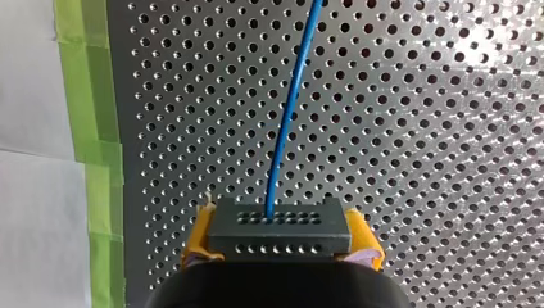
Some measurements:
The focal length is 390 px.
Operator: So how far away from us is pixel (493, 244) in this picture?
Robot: 15.4 inches.
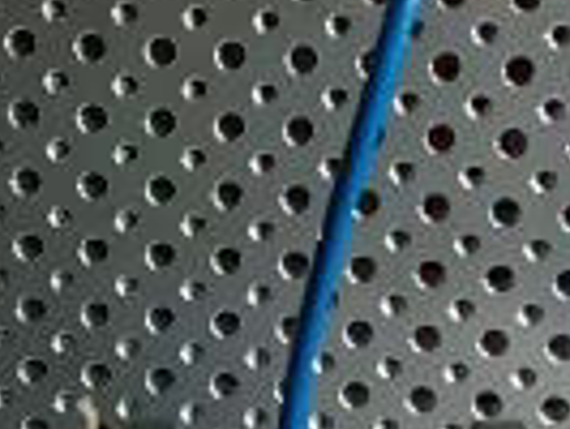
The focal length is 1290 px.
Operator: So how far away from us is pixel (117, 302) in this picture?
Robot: 15.3 inches.
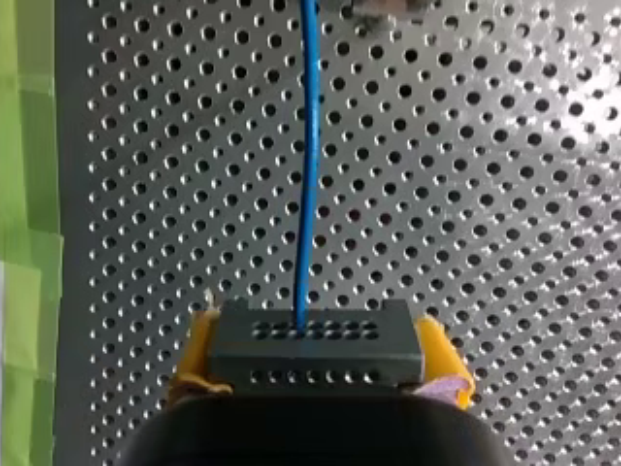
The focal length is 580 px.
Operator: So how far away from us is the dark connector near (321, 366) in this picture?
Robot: 4.3 inches.
